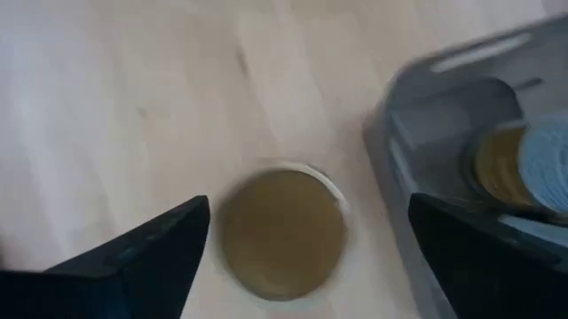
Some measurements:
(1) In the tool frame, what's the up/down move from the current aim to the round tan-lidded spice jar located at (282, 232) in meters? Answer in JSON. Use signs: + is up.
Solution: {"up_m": -0.076}
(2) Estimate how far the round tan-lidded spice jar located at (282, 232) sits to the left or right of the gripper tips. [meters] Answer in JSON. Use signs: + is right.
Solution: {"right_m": -0.011}
